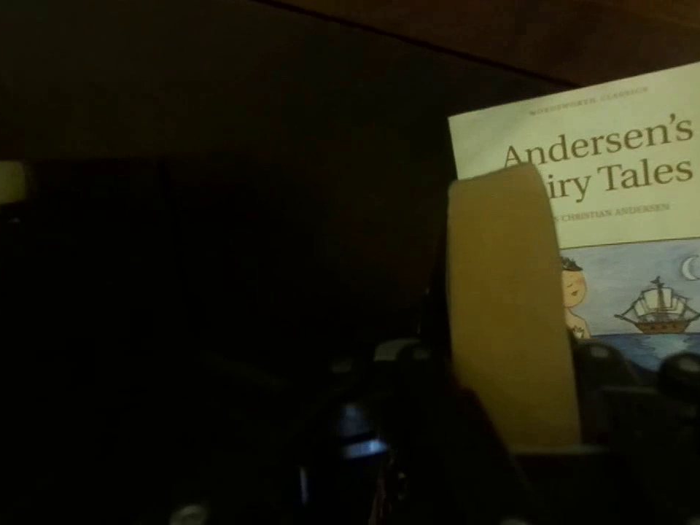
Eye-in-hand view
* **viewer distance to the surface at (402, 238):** 30.4 cm
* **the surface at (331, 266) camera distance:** 32.5 cm
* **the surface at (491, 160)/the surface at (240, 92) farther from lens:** The surface at (240, 92)
